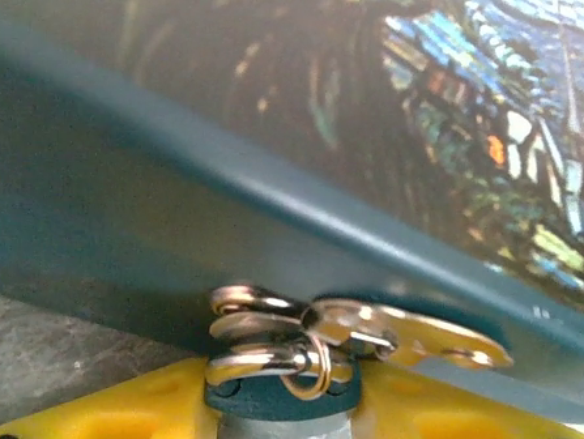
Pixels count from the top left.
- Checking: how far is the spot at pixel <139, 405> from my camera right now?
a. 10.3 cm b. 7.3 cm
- b
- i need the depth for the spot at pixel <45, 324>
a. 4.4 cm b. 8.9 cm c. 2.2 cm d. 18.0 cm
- b
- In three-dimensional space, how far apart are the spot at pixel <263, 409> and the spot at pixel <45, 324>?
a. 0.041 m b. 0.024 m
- a
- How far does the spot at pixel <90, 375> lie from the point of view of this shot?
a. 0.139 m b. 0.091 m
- b
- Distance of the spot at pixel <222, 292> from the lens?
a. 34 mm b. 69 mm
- b
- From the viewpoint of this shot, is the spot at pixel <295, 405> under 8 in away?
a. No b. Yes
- b
